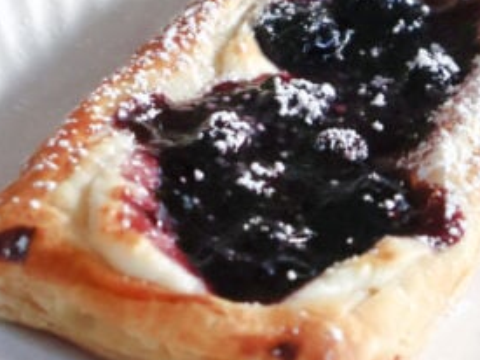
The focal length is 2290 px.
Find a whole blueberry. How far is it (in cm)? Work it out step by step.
Position in the image: (299, 34)
Edge pixels: (257, 21), (344, 44)
Apparent span = √((344 - 257)² + (44 - 21)²) = 90 px
Physical span ≈ 1.3 cm
Distance from the camera = focal length × physical span / apparent span = 2290 × 1.3 / 90 = 33.1 cm
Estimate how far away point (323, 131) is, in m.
0.307
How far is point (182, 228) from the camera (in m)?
0.292
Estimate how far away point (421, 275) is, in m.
0.288
